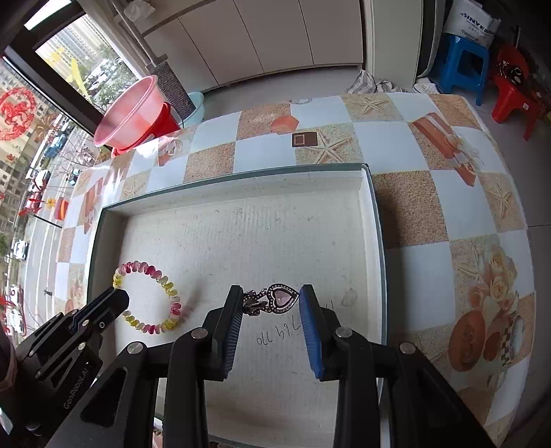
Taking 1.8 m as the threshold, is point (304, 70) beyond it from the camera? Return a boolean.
false
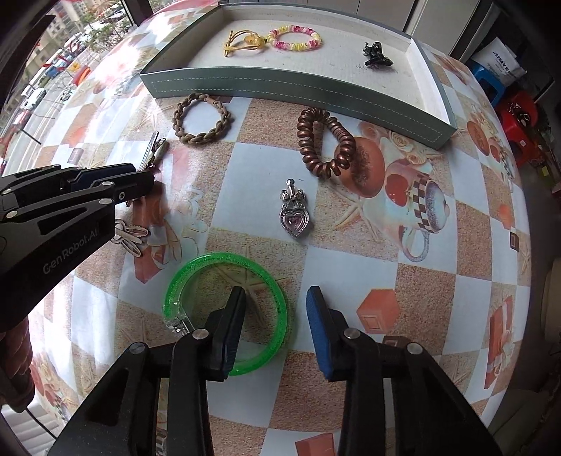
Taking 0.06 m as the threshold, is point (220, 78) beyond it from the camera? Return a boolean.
true
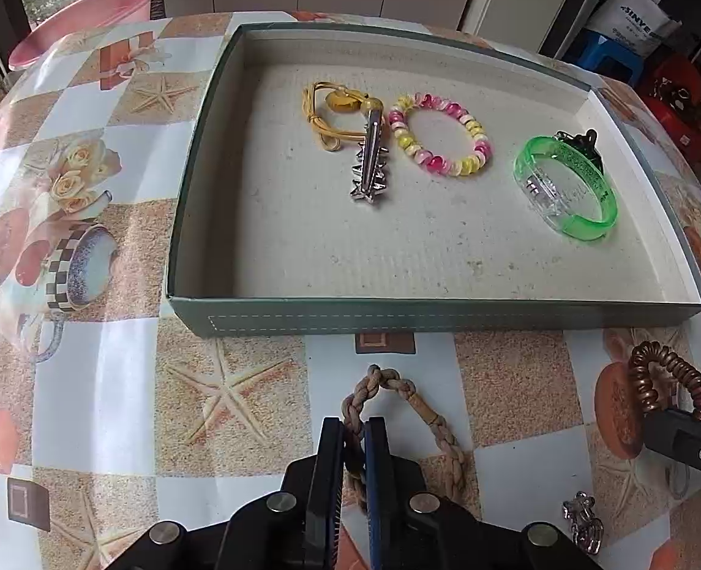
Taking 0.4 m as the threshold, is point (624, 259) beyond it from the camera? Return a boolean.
false
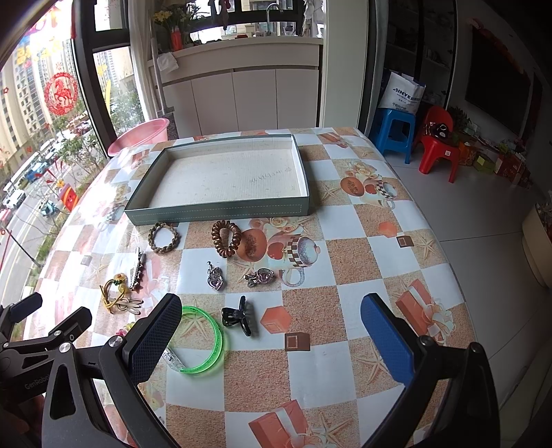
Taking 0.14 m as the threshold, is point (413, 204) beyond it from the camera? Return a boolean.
true
